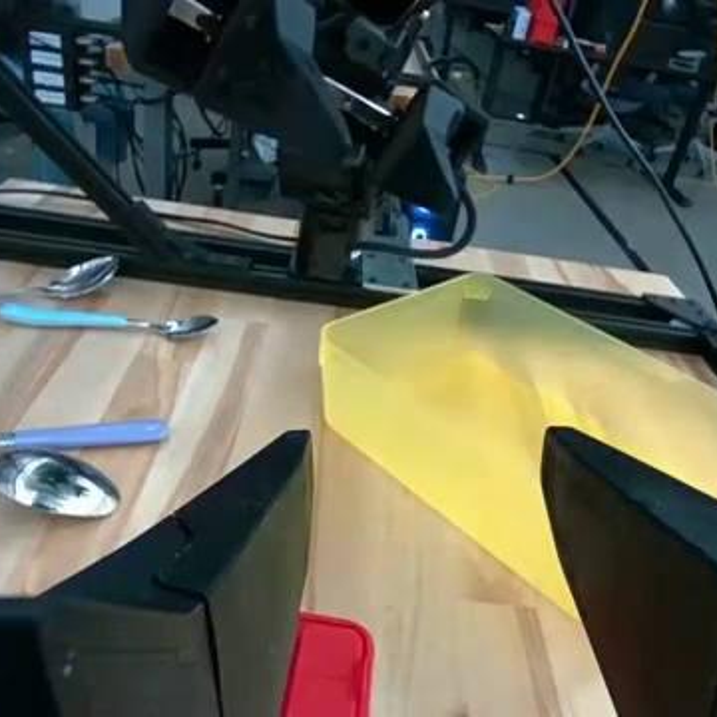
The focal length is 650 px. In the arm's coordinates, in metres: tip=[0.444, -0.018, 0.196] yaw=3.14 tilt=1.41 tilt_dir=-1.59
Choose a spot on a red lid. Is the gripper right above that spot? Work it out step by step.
Red lid: pixel (331, 664)
Where the gripper would land: below the image
Error right in the image ≈ -0.011 m
Error up in the image ≈ 0.046 m
Image right, in the arm's axes = (cos(yaw), sin(yaw)) = (cos(3.14), sin(3.14)) = (-1.000, 0.002)
Image up, in the arm's axes = (-sin(yaw), cos(yaw)) = (-0.002, -1.000)
Move = error right × image right + error up × image up = -0.011 × (-1.000, 0.002) + 0.046 × (-0.002, -1.000) = (0.011, -0.046) m
Goal = tip + move = (0.444, -0.018) + (0.011, -0.046) = (0.455, -0.064) m
Length of the move = √(0.011² + (-0.046)²) = 0.047 m
Lined up (within 0.02 m)? 0.047 ≥ 0.02, so no
